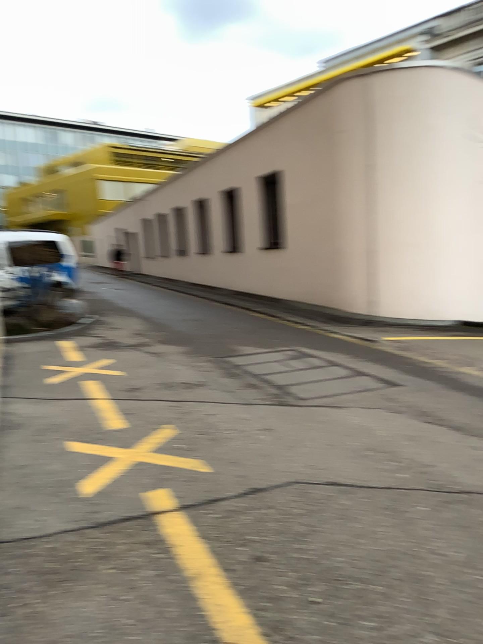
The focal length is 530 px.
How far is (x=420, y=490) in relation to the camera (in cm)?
317

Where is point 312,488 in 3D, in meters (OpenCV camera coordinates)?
(0.44, 1.05, 3.24)

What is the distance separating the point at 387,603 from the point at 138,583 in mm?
1066

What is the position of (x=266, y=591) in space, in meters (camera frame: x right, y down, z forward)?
(0.11, 1.19, 2.29)

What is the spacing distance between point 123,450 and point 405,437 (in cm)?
210

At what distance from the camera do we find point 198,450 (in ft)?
12.7

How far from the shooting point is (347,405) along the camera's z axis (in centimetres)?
481

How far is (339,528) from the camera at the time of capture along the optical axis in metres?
2.78

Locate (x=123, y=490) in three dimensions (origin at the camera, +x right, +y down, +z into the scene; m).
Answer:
(-0.71, 1.07, 3.25)

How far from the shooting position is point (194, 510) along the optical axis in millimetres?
3006

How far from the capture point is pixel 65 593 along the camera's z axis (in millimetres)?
2283

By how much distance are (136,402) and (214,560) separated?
8.68 feet

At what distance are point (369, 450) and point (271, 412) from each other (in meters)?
1.10

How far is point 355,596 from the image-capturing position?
88.3 inches

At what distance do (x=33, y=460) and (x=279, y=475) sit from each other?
172cm

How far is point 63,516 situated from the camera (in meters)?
2.96

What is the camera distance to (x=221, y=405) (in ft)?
16.1
